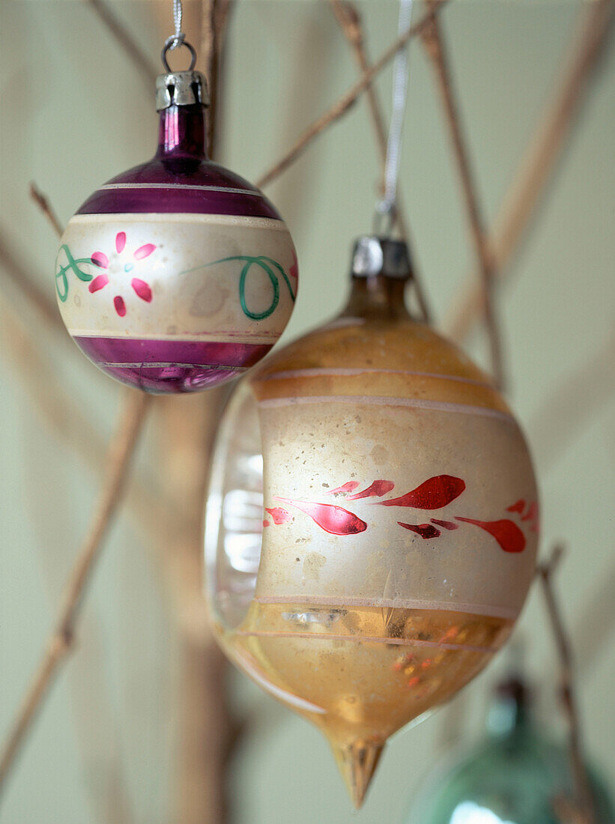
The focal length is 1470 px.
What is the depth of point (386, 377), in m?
0.278
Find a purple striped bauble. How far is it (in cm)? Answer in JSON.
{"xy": [177, 268], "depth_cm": 25.3}
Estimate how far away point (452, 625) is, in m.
0.275
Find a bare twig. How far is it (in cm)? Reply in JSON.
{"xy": [469, 191], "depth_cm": 36.0}
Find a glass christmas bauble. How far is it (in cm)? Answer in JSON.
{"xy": [370, 518], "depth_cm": 26.8}
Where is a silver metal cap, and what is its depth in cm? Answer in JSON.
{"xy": [380, 258], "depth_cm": 31.0}
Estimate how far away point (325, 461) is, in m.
0.271
